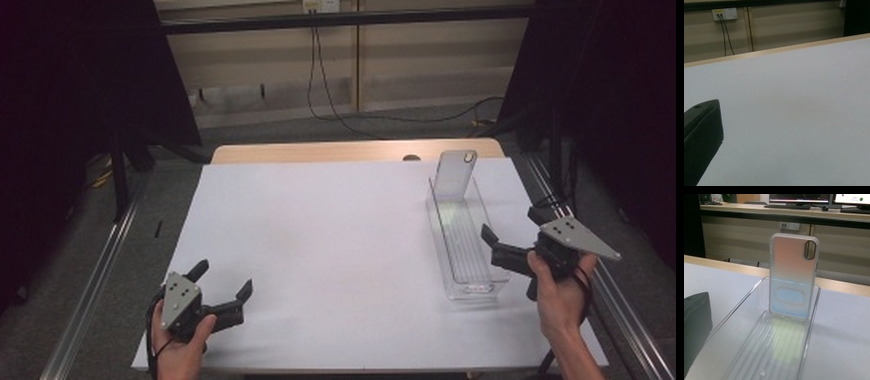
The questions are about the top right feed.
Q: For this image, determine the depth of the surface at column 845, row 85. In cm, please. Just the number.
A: 31.4
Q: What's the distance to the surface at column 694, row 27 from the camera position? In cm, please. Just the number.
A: 133.2
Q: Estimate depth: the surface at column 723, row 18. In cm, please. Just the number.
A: 136.3
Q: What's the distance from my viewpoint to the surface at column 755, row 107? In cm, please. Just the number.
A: 27.6
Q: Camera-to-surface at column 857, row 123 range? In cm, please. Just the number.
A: 23.0
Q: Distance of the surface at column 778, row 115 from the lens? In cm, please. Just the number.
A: 25.8
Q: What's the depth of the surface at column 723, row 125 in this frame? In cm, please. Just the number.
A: 24.9
